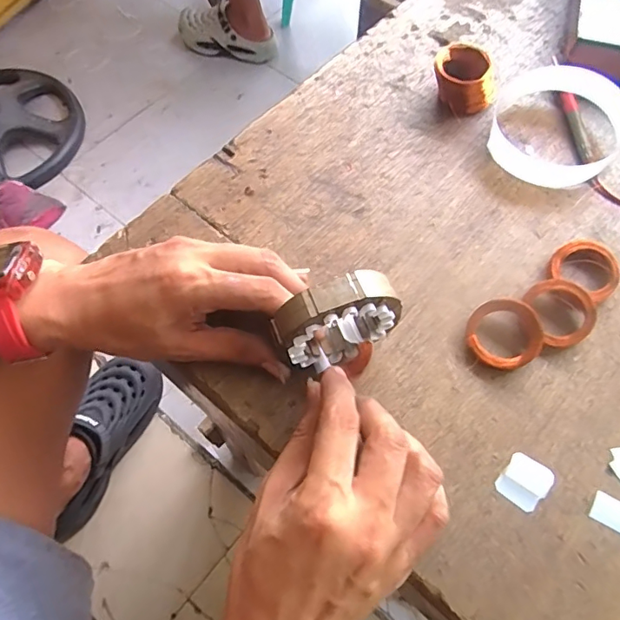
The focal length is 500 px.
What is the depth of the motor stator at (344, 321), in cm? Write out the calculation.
Endpoints: (279, 348), (393, 287)
Physical size: about 7.3 cm
Apparent size = sqrt((393 - 279)^2 + (348 - 287)^2) = 129 px
Distance from the camera = focal length * physical size / apparent size = 500 * 7.3 / 129 = 28.3 cm
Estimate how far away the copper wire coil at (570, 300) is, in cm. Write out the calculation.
Endpoints: (544, 279), (576, 344)
Physical size: about 4.6 cm
Apparent size = sqrt((576 - 544)^2 + (344 - 279)^2) = 72 px
Distance from the camera = focal length * physical size / apparent size = 500 * 4.6 / 72 = 31.9 cm
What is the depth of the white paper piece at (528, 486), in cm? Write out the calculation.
Endpoints: (504, 468), (546, 496)
Physical size: about 2.9 cm
Apparent size = sqrt((546 - 504)^2 + (496 - 468)^2) = 50 px
Distance from the camera = focal length * physical size / apparent size = 500 * 2.9 / 50 = 29.0 cm
